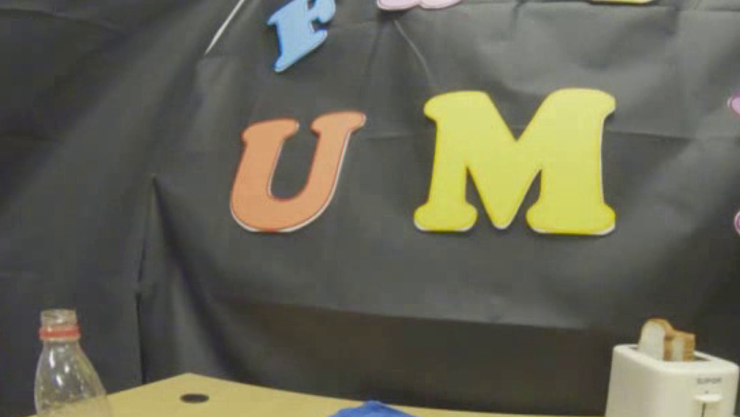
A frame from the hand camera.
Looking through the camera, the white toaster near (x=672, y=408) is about 36.4 cm away.
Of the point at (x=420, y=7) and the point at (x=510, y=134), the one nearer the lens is the point at (x=510, y=134).
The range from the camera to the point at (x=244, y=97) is 111.0 cm.
